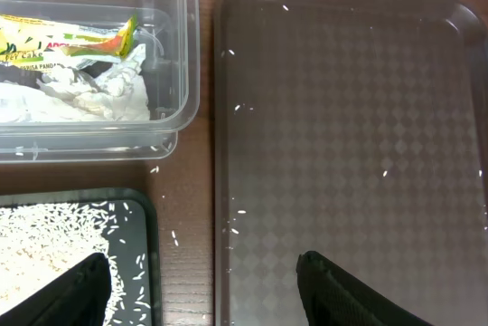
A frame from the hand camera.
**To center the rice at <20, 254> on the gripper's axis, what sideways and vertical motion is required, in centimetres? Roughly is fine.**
15 centimetres left, 10 centimetres down

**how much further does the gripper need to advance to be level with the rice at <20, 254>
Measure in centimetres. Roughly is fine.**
Roughly 11 centimetres

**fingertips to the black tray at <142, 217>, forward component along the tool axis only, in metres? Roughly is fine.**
Roughly 0.14 metres

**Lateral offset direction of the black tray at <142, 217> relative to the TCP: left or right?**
Left

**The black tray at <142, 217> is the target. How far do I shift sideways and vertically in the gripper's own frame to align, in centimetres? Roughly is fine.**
5 centimetres left, 8 centimetres down

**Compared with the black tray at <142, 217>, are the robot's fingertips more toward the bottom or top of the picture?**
Bottom

